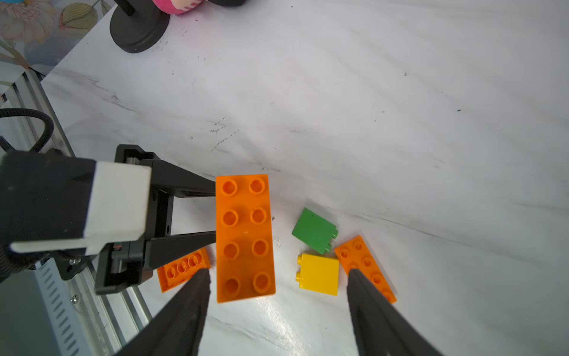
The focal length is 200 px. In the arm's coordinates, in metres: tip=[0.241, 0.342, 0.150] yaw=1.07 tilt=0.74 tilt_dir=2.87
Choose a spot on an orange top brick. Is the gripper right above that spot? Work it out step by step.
Orange top brick: pixel (244, 237)
Spot straight below the gripper: (303, 250)
Gap right in the picture ≈ -0.020 m
Gap up in the picture ≈ 0.020 m
Picture right, in the arm's axes = (cos(yaw), sin(yaw)) = (cos(1.07), sin(1.07)) = (0.480, 0.877)
Picture up, in the arm's axes = (-sin(yaw), cos(yaw)) = (-0.877, 0.480)
Move = gap right × picture right + gap up × picture up = -0.020 × (0.480, 0.877) + 0.020 × (-0.877, 0.480) = (-0.027, -0.008) m
Goal = tip + move = (0.241, 0.342) + (-0.027, -0.008) = (0.214, 0.334) m
Distance to move = √((-0.027)² + (-0.008)²) = 0.028 m
Lined up (within 0.02 m)? 0.028 ≥ 0.02, so no
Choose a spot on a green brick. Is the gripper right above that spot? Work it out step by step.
Green brick: pixel (314, 229)
Spot straight below the gripper: (303, 250)
Gap right in the picture ≈ 0.013 m
Gap up in the picture ≈ 0.023 m
Picture right, in the arm's axes = (cos(yaw), sin(yaw)) = (cos(1.07), sin(1.07)) = (0.480, 0.877)
Picture up, in the arm's axes = (-sin(yaw), cos(yaw)) = (-0.877, 0.480)
Move = gap right × picture right + gap up × picture up = 0.013 × (0.480, 0.877) + 0.023 × (-0.877, 0.480) = (-0.014, 0.022) m
Goal = tip + move = (0.241, 0.342) + (-0.014, 0.022) = (0.227, 0.364) m
Distance to move = √((-0.014)² + 0.022²) = 0.026 m
Lined up (within 0.02 m)? 0.026 ≥ 0.02, so no
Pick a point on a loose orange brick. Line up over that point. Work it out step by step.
Loose orange brick: pixel (360, 256)
Spot straight below the gripper: (303, 250)
Gap right in the picture ≈ 0.059 m
Gap up in the picture ≈ -0.002 m
Picture right, in the arm's axes = (cos(yaw), sin(yaw)) = (cos(1.07), sin(1.07)) = (0.480, 0.877)
Picture up, in the arm's axes = (-sin(yaw), cos(yaw)) = (-0.877, 0.480)
Move = gap right × picture right + gap up × picture up = 0.059 × (0.480, 0.877) + (-0.002) × (-0.877, 0.480) = (0.030, 0.051) m
Goal = tip + move = (0.241, 0.342) + (0.030, 0.051) = (0.271, 0.393) m
Distance to move = √(0.030² + 0.051²) = 0.059 m
Lined up to begin with (within 0.02 m)? 0.059 ≥ 0.02, so no
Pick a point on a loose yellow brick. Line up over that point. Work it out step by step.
Loose yellow brick: pixel (318, 274)
Spot straight below the gripper: (303, 250)
Gap right in the picture ≈ 0.016 m
Gap up in the picture ≈ -0.019 m
Picture right, in the arm's axes = (cos(yaw), sin(yaw)) = (cos(1.07), sin(1.07)) = (0.480, 0.877)
Picture up, in the arm's axes = (-sin(yaw), cos(yaw)) = (-0.877, 0.480)
Move = gap right × picture right + gap up × picture up = 0.016 × (0.480, 0.877) + (-0.019) × (-0.877, 0.480) = (0.024, 0.005) m
Goal = tip + move = (0.241, 0.342) + (0.024, 0.005) = (0.265, 0.347) m
Distance to move = √(0.024² + 0.005²) = 0.025 m
Lined up to begin with (within 0.02 m)? 0.025 ≥ 0.02, so no
